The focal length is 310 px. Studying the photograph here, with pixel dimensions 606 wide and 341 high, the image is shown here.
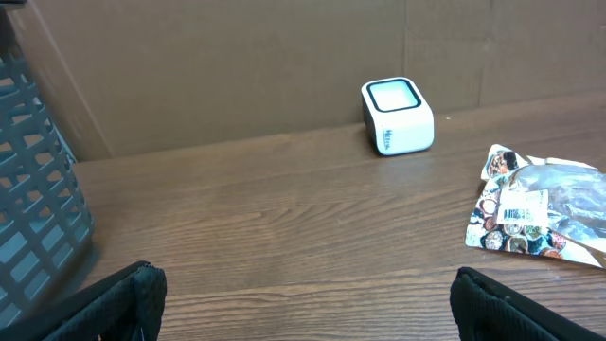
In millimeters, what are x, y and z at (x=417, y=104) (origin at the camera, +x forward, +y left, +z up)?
(471, -173, 102)

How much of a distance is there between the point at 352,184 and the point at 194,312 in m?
0.25

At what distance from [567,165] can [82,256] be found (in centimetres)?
55.9

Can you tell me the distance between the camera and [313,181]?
452 mm

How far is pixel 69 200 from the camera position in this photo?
12.64 inches

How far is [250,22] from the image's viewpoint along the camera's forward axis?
0.54m

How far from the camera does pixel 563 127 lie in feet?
1.57

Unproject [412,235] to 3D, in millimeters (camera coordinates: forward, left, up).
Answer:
(332, -117, -69)

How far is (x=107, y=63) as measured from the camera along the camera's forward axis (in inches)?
23.26

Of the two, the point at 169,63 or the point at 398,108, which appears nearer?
the point at 398,108

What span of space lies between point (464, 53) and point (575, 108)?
0.21m

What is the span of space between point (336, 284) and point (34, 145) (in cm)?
31.5

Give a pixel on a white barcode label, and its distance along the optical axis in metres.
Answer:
[520,210], 0.299 metres

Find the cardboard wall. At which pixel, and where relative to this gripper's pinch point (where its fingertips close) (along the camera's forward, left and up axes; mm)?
(237,65), offset (486, 126, 233)

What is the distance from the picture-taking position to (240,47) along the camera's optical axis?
1.852ft

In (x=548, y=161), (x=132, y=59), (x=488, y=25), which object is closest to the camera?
(x=548, y=161)

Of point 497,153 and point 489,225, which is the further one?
point 497,153

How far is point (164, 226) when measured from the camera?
0.41 metres

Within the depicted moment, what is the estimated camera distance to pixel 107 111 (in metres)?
0.64
